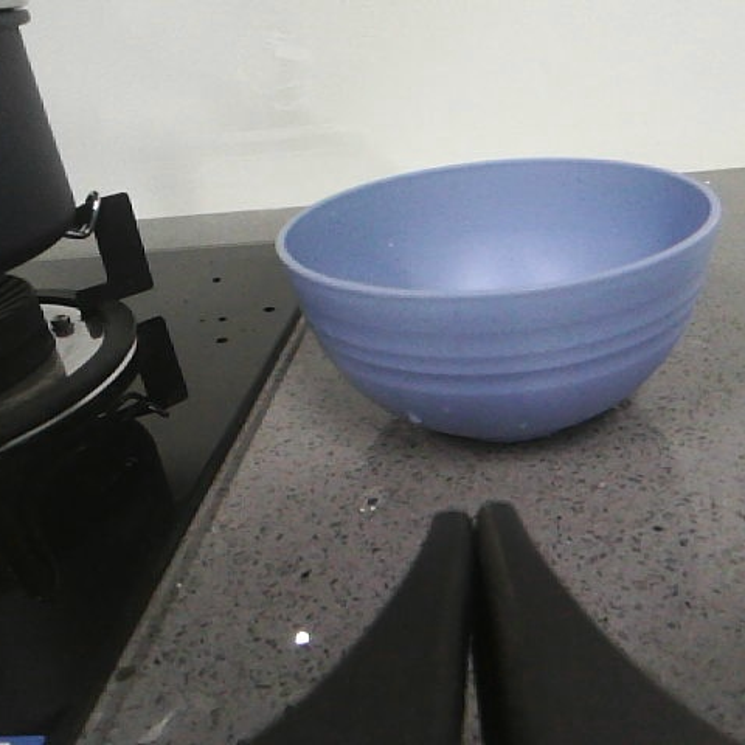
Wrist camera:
Tell me which of the pot located at (x=8, y=140) and the lighter blue bowl located at (x=495, y=295) is more distant from the lens.
Answer: The pot is deeper.
More than 0.08 m wide: is that true of the lighter blue bowl located at (x=495, y=295)? Yes or no?
Answer: Yes
